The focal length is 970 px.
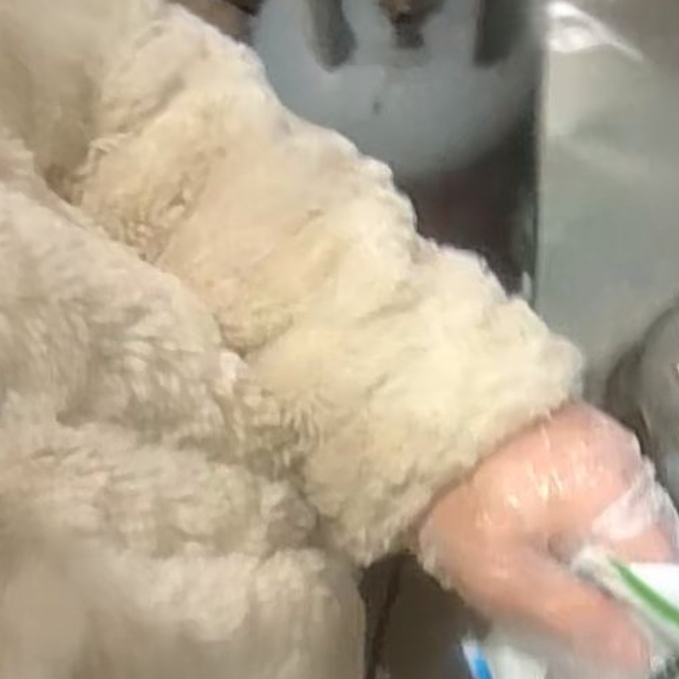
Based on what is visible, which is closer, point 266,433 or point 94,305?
point 94,305

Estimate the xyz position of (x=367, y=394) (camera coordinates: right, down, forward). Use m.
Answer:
(0.009, 0.018, 0.304)

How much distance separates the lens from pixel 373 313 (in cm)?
31.8

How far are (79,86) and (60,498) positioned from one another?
165 millimetres

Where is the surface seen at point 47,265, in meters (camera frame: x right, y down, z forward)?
(-0.068, -0.017, 0.231)

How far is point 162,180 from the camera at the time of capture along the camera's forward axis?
1.116 ft

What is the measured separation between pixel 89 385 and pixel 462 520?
0.13m

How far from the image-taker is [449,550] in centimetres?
31.2

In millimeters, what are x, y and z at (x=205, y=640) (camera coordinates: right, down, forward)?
(-33, 76, 242)

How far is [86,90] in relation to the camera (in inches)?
13.37

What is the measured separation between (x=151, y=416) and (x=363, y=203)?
0.12 metres

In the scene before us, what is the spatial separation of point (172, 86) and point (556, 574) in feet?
0.70

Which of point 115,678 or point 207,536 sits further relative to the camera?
point 207,536

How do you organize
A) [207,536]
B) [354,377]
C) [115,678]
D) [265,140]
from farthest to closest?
[265,140] → [354,377] → [207,536] → [115,678]

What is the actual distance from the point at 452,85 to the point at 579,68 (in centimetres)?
13.2

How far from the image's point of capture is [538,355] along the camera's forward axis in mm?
318

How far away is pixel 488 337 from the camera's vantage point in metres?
0.32

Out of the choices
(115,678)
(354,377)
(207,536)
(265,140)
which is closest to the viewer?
(115,678)

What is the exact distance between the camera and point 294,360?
31.4 cm

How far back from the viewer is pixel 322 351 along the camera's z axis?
1.022 ft

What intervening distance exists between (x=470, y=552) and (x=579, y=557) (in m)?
0.04

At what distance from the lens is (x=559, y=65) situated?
933 mm

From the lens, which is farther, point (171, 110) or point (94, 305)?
point (171, 110)
